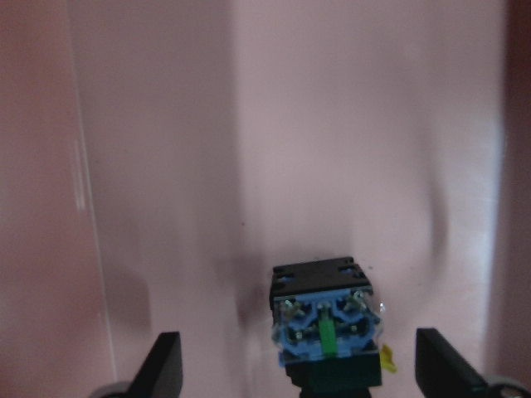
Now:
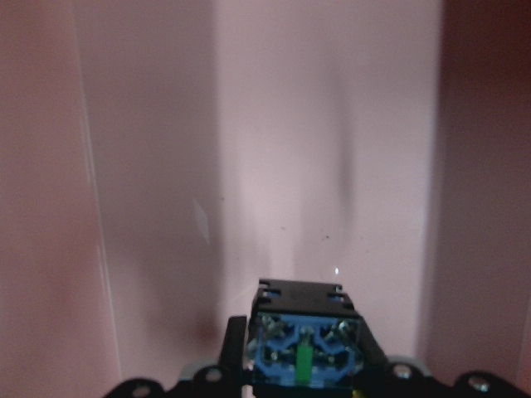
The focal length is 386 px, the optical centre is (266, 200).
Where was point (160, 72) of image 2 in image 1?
[168, 74]
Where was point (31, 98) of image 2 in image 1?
[8, 104]
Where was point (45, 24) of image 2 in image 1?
[28, 17]
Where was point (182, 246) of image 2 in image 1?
[195, 281]
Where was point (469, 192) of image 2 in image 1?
out of view
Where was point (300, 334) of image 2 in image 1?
moved
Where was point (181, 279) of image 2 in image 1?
[194, 319]
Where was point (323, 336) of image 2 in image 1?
moved
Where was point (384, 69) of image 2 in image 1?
[437, 64]
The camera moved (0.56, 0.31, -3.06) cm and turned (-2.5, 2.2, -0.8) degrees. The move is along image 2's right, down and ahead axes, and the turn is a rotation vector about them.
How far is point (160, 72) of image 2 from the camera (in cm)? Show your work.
In image 1: (168, 74)
Lens distortion: small
Corrected for the turn = (168, 74) rotated by (2.5, -2.2, 0.8) degrees = (152, 52)
Shift in y = 52 - 72 = -20 px
Pixels from centre = 52 - 200 = -148 px
Depth = (focal length * move down - pixels from centre * move ahead) / shift = (386 * 0.31 - (-148) * (-3.06)) / (-20) = (119.66 - 452.88) / (-20) = -333.22 / (-20) = 16.7 cm
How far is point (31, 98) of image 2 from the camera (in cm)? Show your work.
In image 1: (8, 104)
Lens distortion: small
Corrected for the turn = (8, 104) rotated by (2.5, -2.2, 0.8) degrees = (-16, 79)
Shift in x = -16 - 31 = -47 px
Pixels from centre = -16 - 266 = -282 px
Depth = (focal length * move right - pixels from centre * move ahead) / shift = (386 * 0.56 - (-282) * (-3.06)) / (-47) = (216.16 - 862.92) / (-47) = -646.76 / (-47) = 13.8 cm
